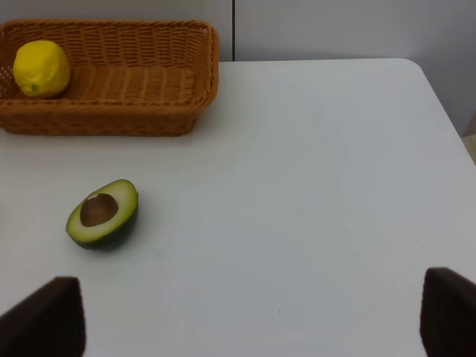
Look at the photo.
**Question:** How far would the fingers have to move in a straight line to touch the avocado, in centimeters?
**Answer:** 33.6 centimetres

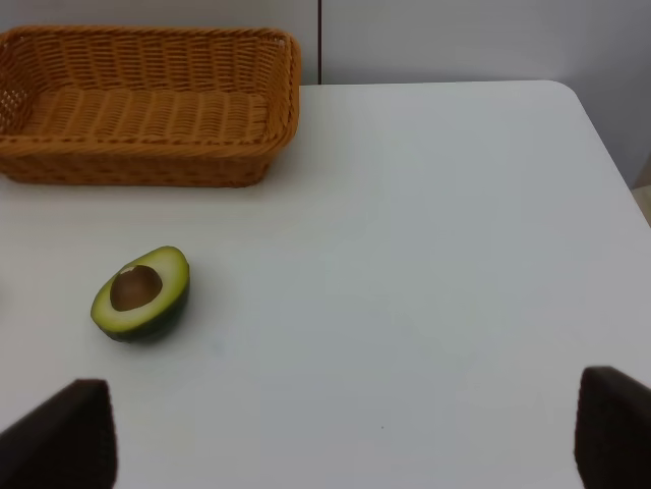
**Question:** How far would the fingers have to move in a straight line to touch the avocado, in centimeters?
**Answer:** 33.5 centimetres

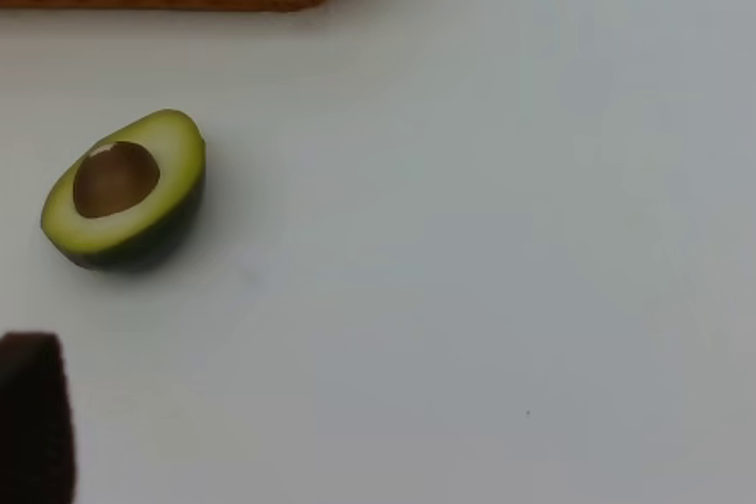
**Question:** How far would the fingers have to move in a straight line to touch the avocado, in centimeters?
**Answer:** 33.5 centimetres

